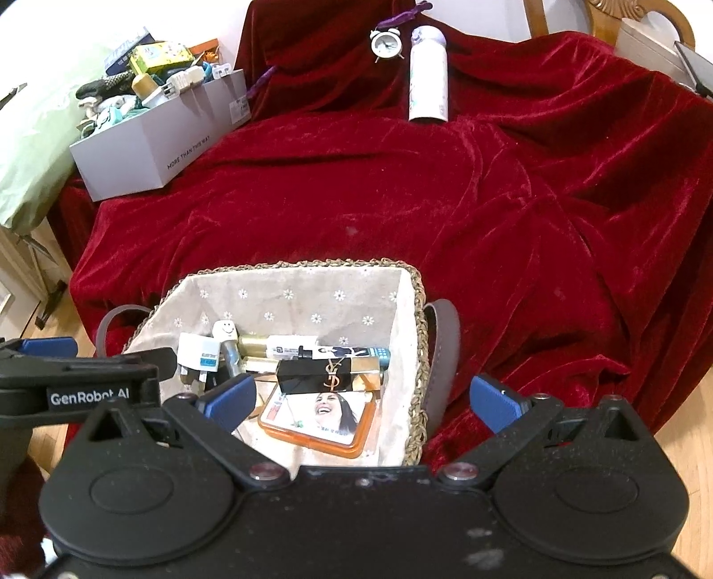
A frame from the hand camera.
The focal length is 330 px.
(1) Taking the gold tube at x=276, y=345 as the closer one, how much farther is the spot at x=392, y=37?
a. 0.20 m
b. 0.47 m
c. 0.13 m
d. 0.31 m
Solution: c.
(2) Taking the white plug at x=198, y=353 as the closer one, how much farther is the spot at x=549, y=108?
a. 0.27 m
b. 0.18 m
c. 0.12 m
d. 0.08 m
Solution: d.
(3) How far off is the spot at x=308, y=433 from whoever took this picture?
a. 0.45 m
b. 0.23 m
c. 0.12 m
Solution: b.
